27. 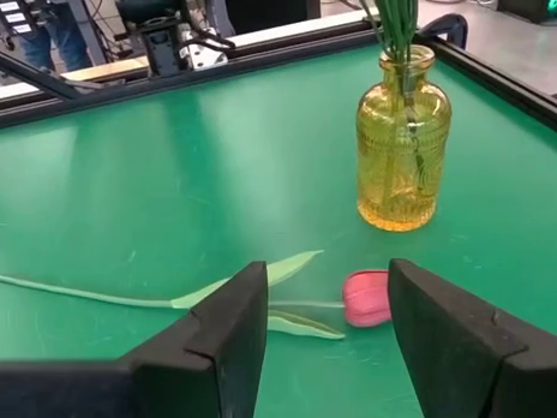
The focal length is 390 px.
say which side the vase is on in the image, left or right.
right
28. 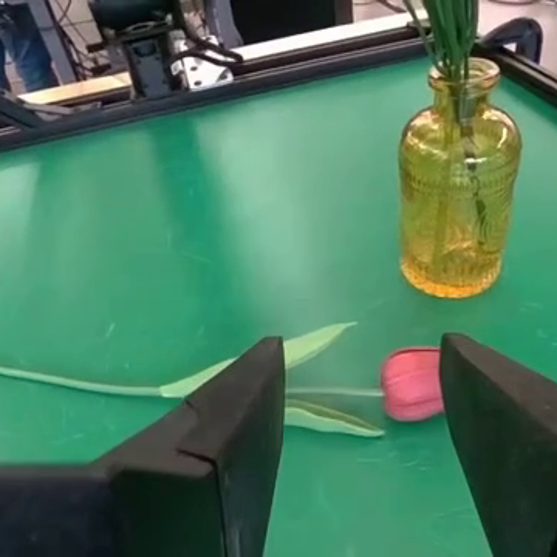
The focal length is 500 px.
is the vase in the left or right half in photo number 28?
right
